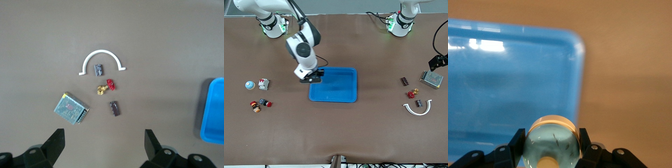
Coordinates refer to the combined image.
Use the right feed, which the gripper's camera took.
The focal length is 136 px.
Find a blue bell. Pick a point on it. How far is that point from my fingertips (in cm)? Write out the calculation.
Where the fingertips would meet: pixel (551, 133), depth ≈ 16.4 cm
Blue bell: pixel (551, 142), depth ≈ 12.4 cm
Forward = object depth − fingertip depth = 12.4 − 16.4 = -4.0 cm
Right of the fingertips ≈ 0.3 cm
Down from the fingertips ≈ -0.7 cm
Straight-line distance = √(forward² + right² + down²) = √((-4.0)² + 0.3² + (-0.7)²) = 4.1 cm
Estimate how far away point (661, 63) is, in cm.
26.7
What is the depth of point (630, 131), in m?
0.29
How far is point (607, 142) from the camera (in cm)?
29.5
